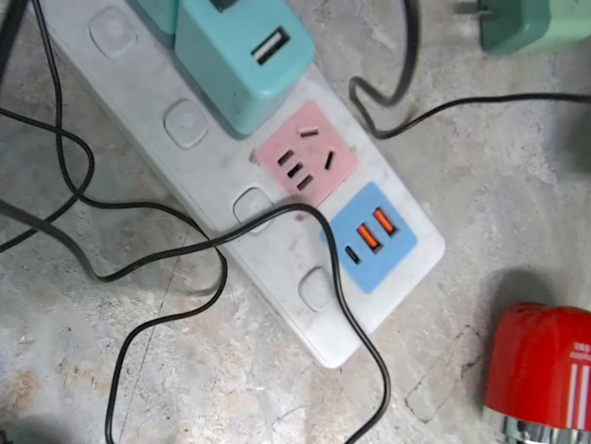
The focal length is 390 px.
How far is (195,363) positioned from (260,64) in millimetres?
128

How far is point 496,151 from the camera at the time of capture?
0.24 m

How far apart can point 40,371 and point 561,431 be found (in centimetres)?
24.2

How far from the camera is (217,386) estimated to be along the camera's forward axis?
18.0 centimetres

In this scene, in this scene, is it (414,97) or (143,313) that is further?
(414,97)

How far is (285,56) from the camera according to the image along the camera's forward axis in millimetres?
121

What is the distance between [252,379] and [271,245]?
6.8 centimetres

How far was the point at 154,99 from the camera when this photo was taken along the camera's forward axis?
15.0 centimetres

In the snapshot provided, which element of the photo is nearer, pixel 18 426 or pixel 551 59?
pixel 18 426

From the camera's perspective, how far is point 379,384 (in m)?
0.21

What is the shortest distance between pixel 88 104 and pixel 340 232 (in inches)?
4.96

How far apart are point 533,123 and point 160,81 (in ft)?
0.67

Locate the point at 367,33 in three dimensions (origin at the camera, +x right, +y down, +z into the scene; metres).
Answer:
(0.034, -0.090, 0.216)

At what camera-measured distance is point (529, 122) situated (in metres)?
0.24

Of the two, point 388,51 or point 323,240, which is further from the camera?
point 388,51

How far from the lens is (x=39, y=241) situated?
0.519ft

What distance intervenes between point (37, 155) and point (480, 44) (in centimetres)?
23.4

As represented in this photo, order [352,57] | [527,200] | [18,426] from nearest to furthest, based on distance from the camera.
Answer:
[18,426] < [352,57] < [527,200]

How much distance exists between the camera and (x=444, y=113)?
0.746 ft

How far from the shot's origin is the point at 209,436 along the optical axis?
0.18 meters

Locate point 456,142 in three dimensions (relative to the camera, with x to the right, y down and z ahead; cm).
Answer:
(8.3, -3.9, 22.9)

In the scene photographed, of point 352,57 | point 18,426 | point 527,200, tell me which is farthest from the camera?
point 527,200

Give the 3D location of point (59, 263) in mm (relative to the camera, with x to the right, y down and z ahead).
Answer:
(-107, 17, 160)
